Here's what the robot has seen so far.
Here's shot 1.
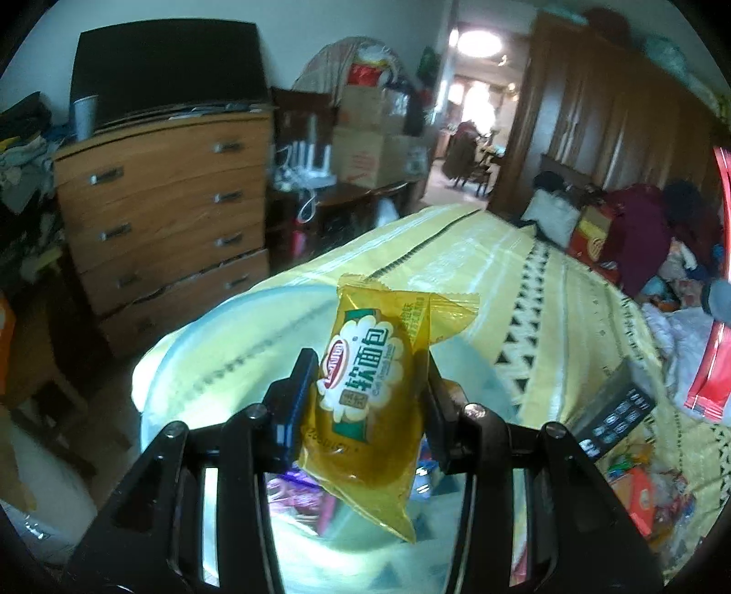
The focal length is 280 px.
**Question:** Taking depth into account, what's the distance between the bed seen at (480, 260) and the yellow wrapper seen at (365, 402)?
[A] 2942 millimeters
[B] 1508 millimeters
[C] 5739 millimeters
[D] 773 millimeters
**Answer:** D

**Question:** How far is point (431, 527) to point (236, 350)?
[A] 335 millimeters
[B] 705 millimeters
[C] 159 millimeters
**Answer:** A

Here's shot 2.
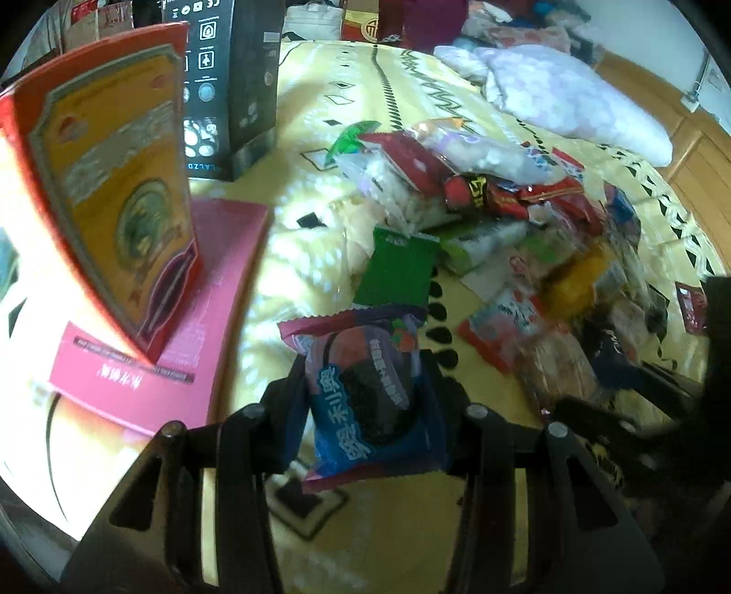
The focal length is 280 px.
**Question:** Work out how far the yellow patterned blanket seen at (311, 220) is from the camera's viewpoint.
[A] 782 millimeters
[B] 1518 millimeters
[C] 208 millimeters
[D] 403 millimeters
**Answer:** C

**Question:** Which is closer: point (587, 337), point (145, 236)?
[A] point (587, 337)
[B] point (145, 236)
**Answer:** B

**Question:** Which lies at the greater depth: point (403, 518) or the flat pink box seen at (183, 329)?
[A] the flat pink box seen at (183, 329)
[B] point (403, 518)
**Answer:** A

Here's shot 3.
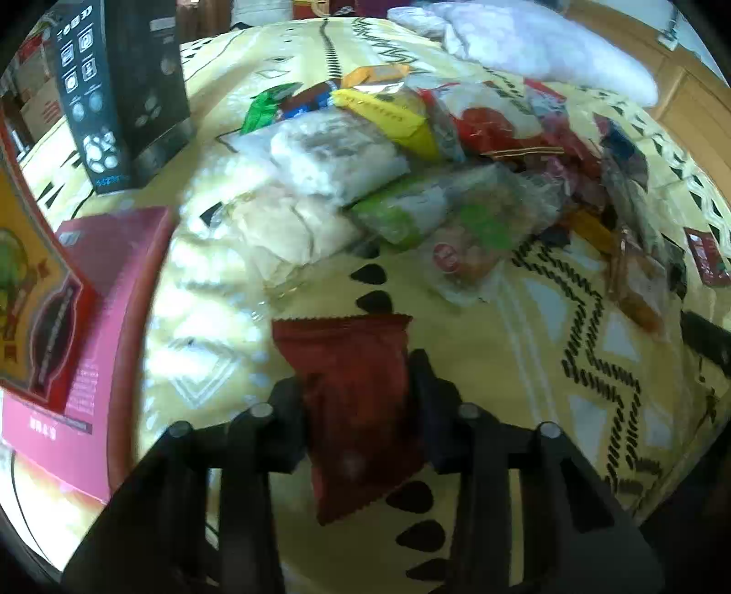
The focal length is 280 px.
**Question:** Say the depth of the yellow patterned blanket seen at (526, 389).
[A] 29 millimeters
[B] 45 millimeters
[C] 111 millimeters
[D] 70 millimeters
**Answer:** C

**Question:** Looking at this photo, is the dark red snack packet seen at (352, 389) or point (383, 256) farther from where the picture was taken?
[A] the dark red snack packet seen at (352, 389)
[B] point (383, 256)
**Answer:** B

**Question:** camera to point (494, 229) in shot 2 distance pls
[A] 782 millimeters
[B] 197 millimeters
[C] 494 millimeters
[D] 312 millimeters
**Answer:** B

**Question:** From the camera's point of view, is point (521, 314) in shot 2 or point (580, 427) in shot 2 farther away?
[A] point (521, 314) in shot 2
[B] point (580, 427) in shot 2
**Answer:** A

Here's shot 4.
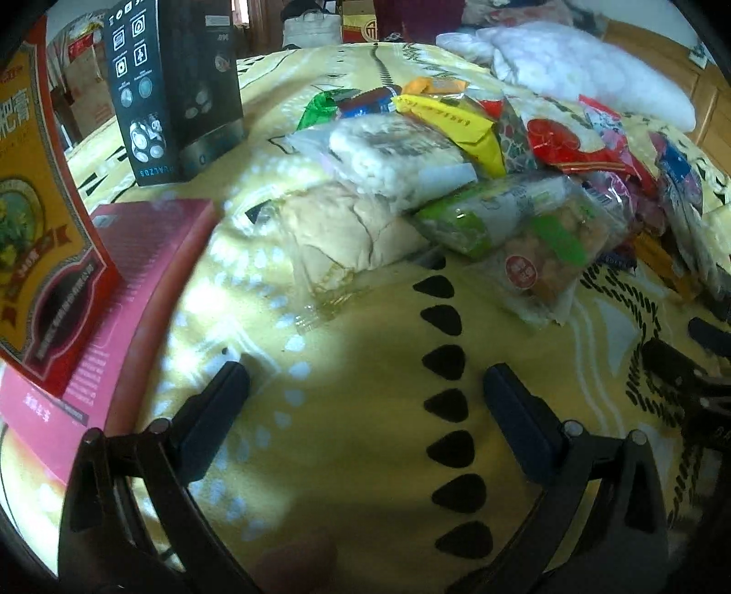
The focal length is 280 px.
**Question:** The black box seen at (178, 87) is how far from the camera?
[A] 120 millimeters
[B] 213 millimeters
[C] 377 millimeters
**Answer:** A

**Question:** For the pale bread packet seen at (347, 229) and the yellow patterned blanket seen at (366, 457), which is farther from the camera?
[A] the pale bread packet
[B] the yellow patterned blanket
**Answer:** A

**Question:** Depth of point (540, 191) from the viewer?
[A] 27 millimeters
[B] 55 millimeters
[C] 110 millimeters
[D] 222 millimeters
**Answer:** C

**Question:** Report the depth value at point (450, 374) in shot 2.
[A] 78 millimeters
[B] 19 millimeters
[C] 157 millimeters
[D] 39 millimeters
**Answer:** C

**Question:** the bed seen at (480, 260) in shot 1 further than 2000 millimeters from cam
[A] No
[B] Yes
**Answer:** A

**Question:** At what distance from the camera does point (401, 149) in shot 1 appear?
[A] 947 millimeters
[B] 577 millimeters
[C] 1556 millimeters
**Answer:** C

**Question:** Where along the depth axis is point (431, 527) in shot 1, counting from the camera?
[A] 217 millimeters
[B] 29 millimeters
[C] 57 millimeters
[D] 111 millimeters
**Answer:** A

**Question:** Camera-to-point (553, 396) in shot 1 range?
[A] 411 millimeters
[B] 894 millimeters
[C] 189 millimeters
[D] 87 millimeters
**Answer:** A

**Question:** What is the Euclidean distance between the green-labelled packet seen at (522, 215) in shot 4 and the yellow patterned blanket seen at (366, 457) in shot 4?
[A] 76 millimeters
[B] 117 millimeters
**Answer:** B

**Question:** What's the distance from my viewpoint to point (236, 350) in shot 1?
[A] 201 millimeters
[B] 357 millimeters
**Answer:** B

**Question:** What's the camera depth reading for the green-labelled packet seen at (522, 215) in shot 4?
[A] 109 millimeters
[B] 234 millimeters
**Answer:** A

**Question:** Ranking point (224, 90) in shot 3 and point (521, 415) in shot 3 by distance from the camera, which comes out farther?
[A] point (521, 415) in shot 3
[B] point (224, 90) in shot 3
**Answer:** B

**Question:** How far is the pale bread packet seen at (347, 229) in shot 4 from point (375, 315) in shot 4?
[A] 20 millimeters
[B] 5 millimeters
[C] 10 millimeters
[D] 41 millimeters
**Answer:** D

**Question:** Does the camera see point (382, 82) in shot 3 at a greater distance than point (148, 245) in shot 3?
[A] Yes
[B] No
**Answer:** A

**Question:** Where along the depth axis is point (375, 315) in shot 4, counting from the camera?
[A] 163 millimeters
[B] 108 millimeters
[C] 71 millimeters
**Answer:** B

